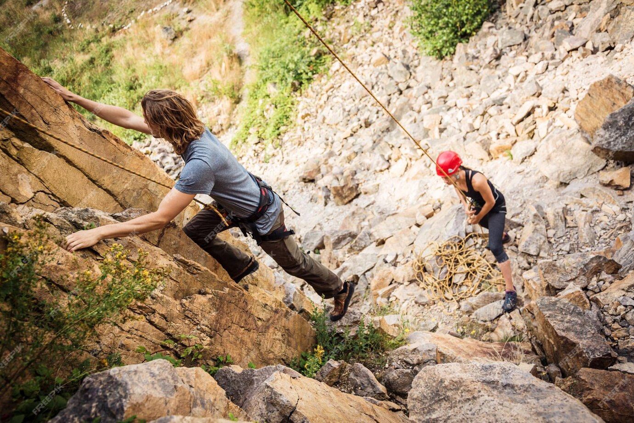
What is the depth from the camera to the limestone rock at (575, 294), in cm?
439.5
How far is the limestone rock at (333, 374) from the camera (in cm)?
367.0
